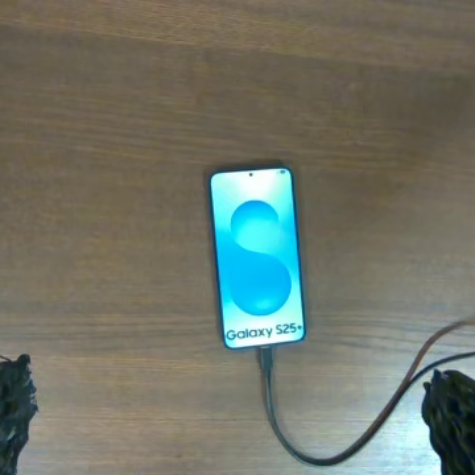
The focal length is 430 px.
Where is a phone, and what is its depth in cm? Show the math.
Pixel: (252, 193)
Edge pixels: (250, 170), (264, 345)
Size in the image = √((264 - 250)² + (345 - 170)²) = 176 px
Real size ≈ 15.8 cm
Depth = focal length · real size / size in the image = 430 · 15.8 / 176 = 38.6 cm
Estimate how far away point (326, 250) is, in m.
0.399
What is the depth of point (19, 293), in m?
0.365
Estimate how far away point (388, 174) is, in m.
0.406
